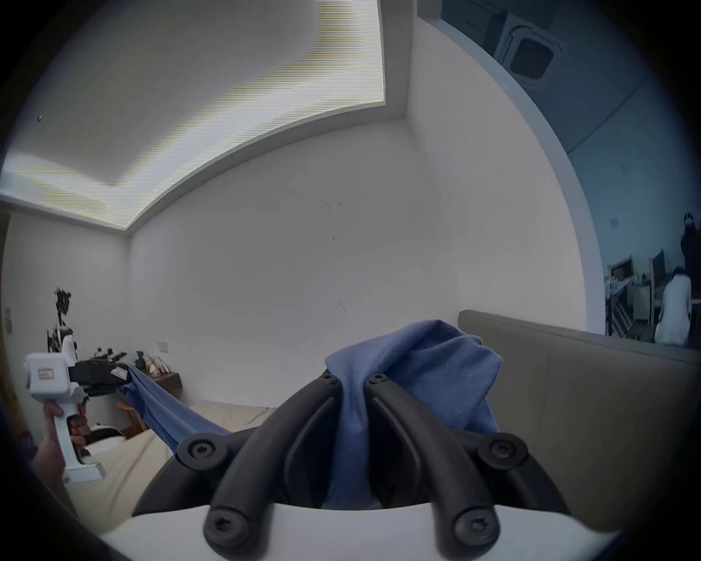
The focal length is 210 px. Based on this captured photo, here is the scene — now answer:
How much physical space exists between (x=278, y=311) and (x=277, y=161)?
1.07 m

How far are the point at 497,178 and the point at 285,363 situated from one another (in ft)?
4.68

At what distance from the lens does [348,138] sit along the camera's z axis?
4.062 ft

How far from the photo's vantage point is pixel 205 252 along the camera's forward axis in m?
1.35

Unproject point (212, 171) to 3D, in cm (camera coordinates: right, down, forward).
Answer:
(-112.3, -89.3, 129.2)

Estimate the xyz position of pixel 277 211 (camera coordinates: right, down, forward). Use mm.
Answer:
(-484, -461, 1273)

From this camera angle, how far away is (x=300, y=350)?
1201mm

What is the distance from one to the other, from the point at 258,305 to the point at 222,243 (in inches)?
21.83

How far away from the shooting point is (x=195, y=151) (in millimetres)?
1122

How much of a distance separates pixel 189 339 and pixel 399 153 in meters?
2.12

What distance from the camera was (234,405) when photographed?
122.4 centimetres

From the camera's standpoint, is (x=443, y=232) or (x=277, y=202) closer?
(x=443, y=232)

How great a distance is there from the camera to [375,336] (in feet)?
3.76

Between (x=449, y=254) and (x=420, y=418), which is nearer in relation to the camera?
(x=420, y=418)

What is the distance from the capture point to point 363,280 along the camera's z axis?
46.15 inches

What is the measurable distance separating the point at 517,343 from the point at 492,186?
0.52 metres

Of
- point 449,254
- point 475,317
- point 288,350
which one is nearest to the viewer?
point 475,317

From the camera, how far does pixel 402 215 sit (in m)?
1.16

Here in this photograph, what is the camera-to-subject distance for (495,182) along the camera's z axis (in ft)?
1.76

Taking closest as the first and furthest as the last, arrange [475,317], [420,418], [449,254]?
[420,418]
[475,317]
[449,254]

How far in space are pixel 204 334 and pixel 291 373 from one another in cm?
78.1

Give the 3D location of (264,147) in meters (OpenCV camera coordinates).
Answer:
(-0.642, -0.991, 1.255)
